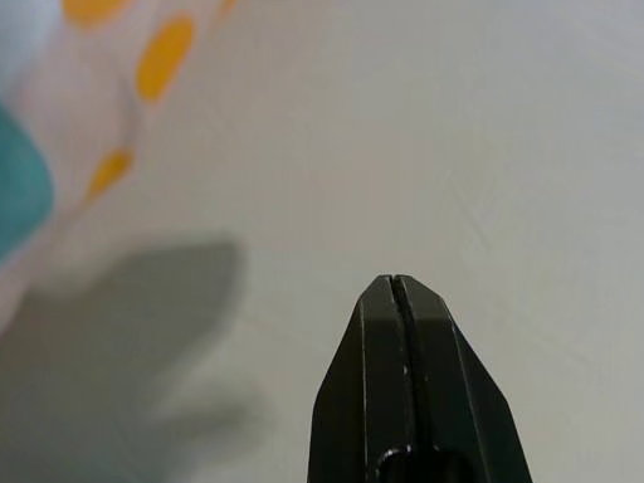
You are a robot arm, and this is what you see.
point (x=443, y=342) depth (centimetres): 7.9
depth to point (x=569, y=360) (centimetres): 22.1
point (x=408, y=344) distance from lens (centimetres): 8.0
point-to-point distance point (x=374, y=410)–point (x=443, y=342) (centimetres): 1.6
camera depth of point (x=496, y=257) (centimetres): 22.3
